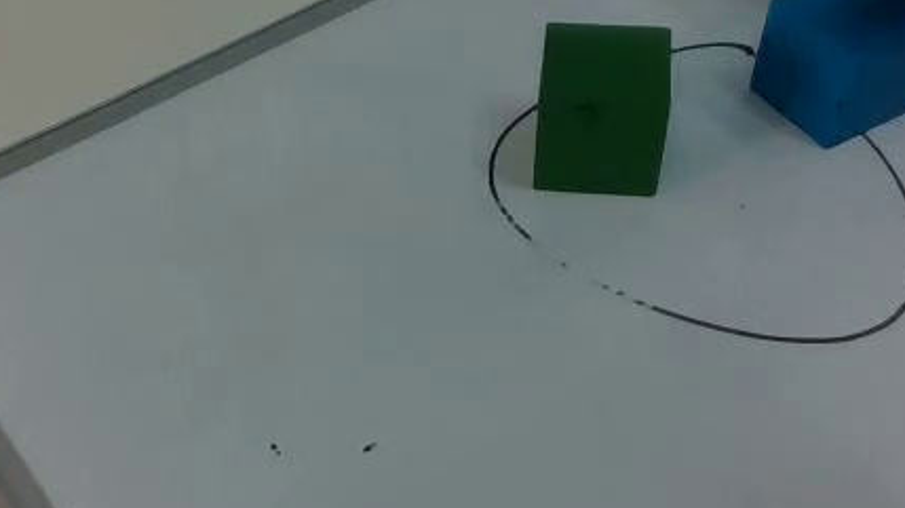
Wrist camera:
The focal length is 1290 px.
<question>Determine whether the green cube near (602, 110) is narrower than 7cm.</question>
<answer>Yes.</answer>
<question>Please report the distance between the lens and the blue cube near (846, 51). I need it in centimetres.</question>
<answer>51.1</answer>
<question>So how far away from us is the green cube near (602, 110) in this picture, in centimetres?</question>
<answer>50.4</answer>
